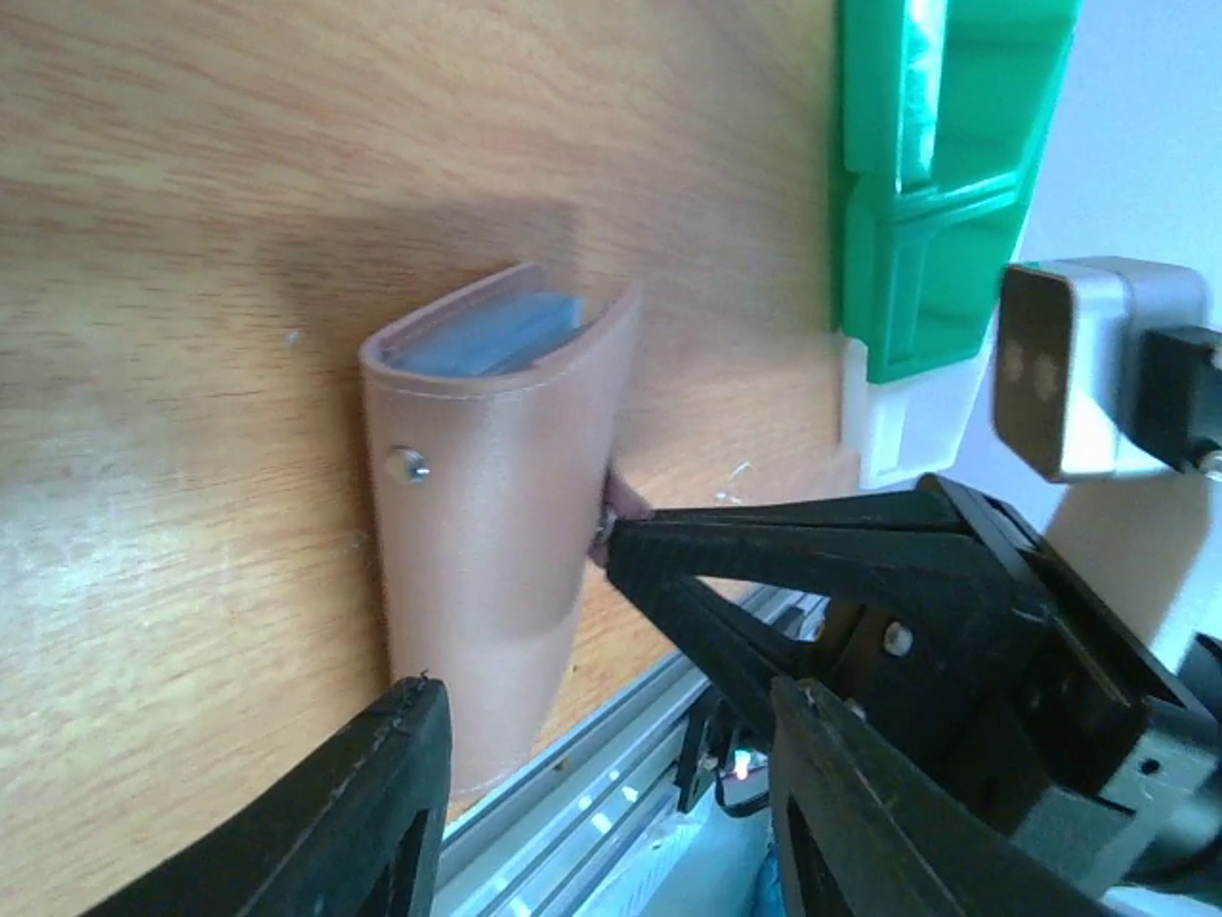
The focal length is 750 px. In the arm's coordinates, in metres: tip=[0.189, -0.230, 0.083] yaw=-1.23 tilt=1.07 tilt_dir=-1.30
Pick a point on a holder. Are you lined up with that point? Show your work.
Holder: at (487, 516)
Going straight down, the gripper lands at: (232, 544)
Error right in the image ≈ 0.025 m
Error up in the image ≈ 0.003 m
Image right, in the arm's axes = (cos(yaw), sin(yaw)) = (cos(-1.23), sin(-1.23)) = (0.334, -0.942)
Image up, in the arm's axes = (-sin(yaw), cos(yaw)) = (0.942, 0.334)
Move = error right * image right + error up * image up = 0.025 * (0.334, -0.942) + 0.003 * (0.942, 0.334) = (0.011, -0.023) m
Target = tip + move = (0.189, -0.230) + (0.011, -0.023) = (0.200, -0.253) m
Length of the move = sqrt(0.011^2 + (-0.023)^2) = 0.025 m
Lined up (within 0.02 m)? 0.025 >= 0.02, so no
